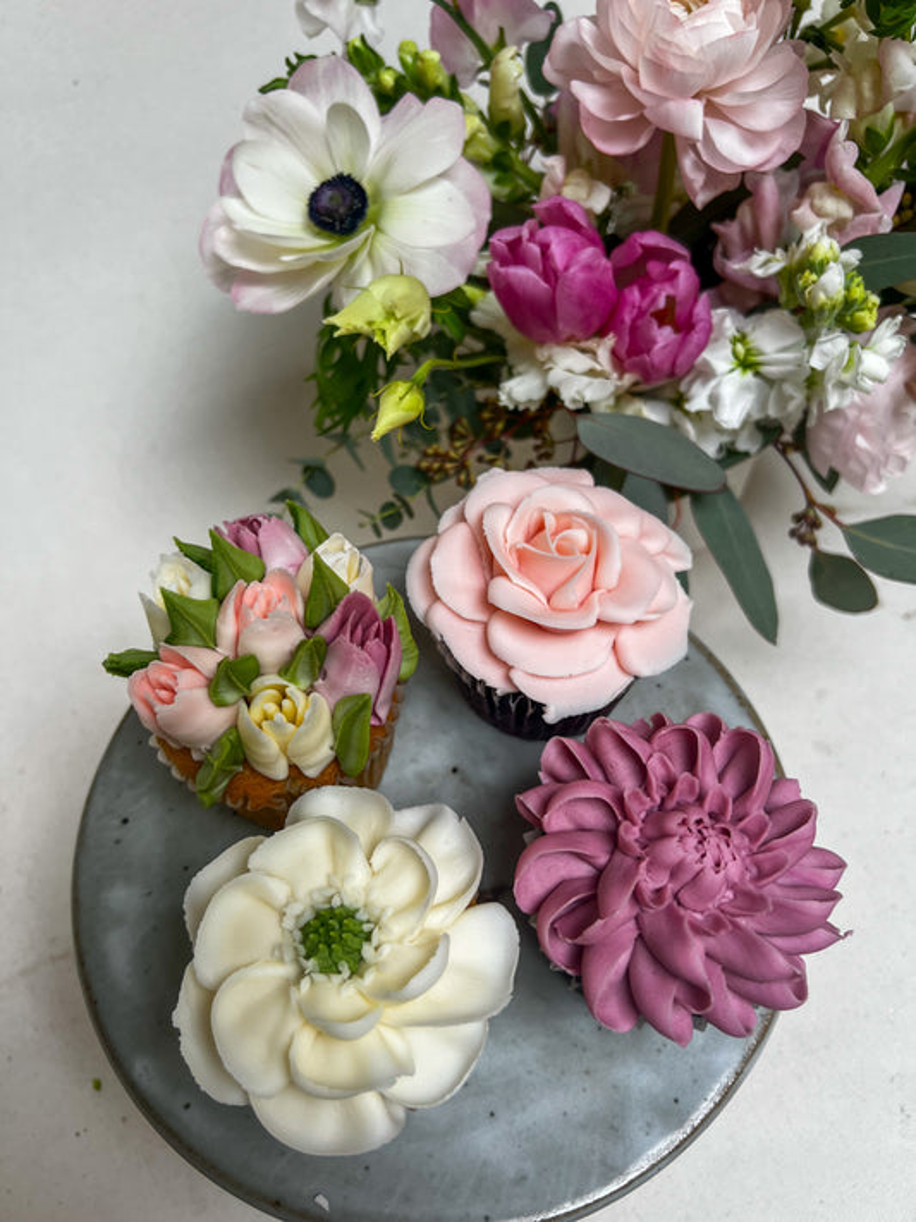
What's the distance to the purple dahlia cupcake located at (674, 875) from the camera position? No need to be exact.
About 40 cm.

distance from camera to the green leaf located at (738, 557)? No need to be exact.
About 48 cm.

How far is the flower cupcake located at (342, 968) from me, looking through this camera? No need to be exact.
About 38 cm.

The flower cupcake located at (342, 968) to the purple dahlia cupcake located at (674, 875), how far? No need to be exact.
About 8 cm.

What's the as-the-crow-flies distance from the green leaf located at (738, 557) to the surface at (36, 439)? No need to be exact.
About 28 cm.

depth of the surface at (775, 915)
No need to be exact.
About 41 cm.

